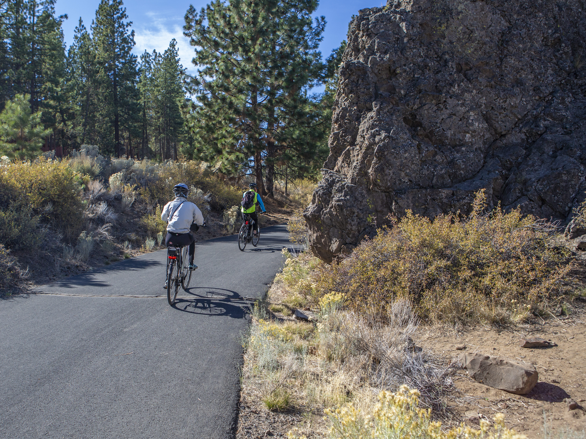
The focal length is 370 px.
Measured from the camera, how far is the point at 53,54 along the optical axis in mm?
35488

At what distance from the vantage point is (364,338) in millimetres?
4489

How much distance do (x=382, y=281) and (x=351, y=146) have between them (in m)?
3.39

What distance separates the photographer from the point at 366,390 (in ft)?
12.1

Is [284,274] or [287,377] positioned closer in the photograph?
[287,377]

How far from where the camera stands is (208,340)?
17.0ft

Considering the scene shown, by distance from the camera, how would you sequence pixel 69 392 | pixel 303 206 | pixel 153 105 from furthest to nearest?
pixel 153 105 > pixel 303 206 > pixel 69 392

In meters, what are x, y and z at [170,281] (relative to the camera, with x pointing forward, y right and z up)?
(6.69, -2.24, -1.14)

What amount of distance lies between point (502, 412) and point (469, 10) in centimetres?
755

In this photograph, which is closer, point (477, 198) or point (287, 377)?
point (287, 377)

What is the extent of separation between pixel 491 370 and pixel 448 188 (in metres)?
3.80

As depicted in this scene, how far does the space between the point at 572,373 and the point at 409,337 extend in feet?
5.10

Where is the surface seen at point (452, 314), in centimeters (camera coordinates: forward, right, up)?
(496, 212, -127)

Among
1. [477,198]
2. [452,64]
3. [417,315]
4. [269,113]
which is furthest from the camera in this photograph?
[269,113]

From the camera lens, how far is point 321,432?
3254mm

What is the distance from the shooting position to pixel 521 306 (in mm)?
4627

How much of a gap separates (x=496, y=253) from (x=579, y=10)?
6020 mm

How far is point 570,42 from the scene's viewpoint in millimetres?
7353

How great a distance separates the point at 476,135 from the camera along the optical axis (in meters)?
7.15

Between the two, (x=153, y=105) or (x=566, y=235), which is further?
(x=153, y=105)

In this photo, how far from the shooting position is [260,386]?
157 inches

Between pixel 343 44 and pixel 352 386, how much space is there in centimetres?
2491

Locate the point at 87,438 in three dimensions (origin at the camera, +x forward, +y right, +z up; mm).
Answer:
(2988, -1696, -1807)
